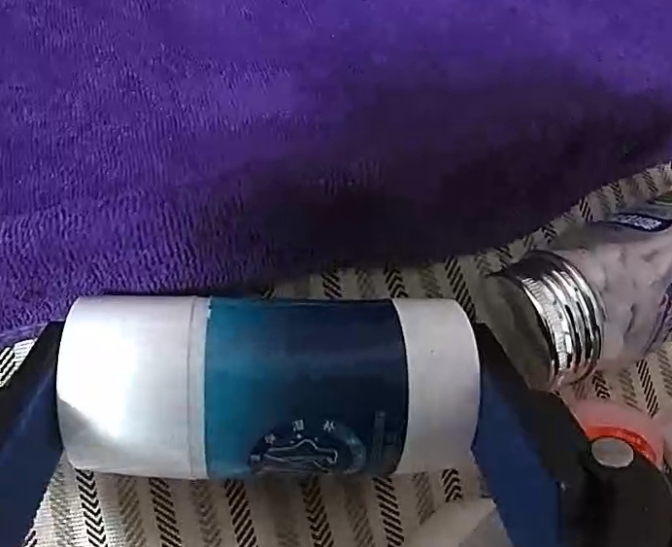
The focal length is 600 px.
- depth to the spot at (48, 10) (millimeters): 151
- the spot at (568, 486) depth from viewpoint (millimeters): 74
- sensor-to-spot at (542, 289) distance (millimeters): 121
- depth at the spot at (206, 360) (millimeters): 98
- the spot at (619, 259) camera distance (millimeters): 121
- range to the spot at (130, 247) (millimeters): 104
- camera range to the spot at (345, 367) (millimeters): 101
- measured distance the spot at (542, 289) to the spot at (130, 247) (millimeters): 83
